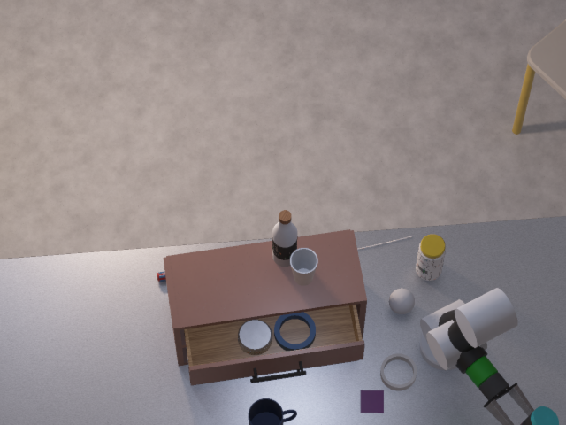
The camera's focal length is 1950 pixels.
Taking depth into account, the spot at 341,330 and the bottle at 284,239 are 0.3 m apart.
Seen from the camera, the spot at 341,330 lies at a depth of 4.8 m.
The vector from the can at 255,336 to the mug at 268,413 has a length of 0.2 m.
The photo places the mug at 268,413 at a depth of 4.9 m.
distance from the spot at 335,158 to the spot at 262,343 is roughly 1.4 m
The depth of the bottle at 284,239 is 4.6 m.
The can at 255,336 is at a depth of 4.8 m.
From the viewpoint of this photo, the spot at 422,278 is 5.0 m away.
